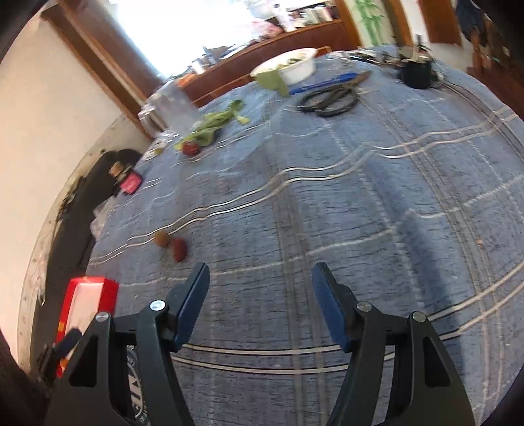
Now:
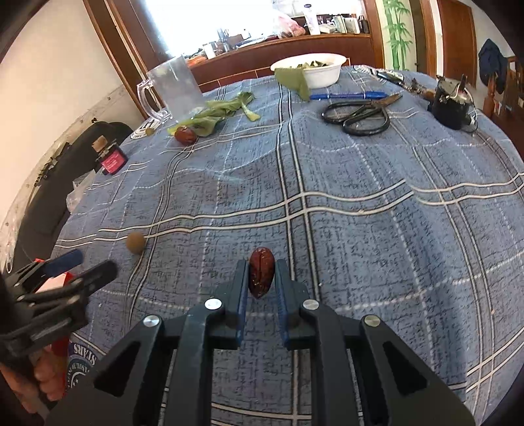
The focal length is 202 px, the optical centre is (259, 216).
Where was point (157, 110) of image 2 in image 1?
[161, 131]
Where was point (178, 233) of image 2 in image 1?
[195, 223]
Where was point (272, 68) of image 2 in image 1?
[253, 74]
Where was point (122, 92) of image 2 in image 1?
[124, 120]
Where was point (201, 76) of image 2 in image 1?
[194, 92]
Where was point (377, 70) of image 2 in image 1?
[349, 53]
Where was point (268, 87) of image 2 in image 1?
[256, 91]
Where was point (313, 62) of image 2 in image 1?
[289, 60]
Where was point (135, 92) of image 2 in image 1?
[137, 118]
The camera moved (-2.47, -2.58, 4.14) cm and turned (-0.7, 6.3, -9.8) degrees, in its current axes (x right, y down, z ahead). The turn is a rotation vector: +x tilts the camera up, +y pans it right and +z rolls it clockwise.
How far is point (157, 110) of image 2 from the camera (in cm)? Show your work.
Match in image 1: (161, 131)
Lens distortion: too large to triangulate
Estimated depth ~ 122.6 cm
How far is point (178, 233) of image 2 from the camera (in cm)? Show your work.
Match in image 1: (195, 223)
Lens distortion: too large to triangulate
Estimated depth ~ 17.9 cm
